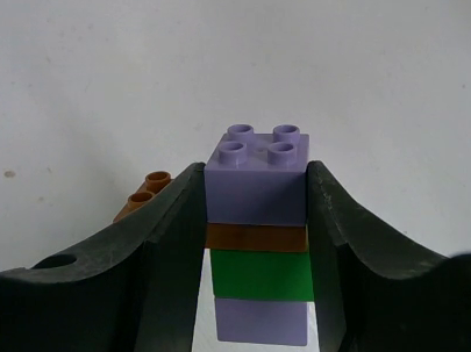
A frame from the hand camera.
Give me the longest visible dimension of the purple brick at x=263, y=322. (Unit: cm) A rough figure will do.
My estimate is 3 cm.
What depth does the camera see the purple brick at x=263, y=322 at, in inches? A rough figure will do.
Somewhere near 6 in.
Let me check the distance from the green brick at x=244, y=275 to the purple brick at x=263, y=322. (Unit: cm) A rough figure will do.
It comes to 2 cm.
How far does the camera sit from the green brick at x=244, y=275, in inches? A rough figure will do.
6 in from the camera.
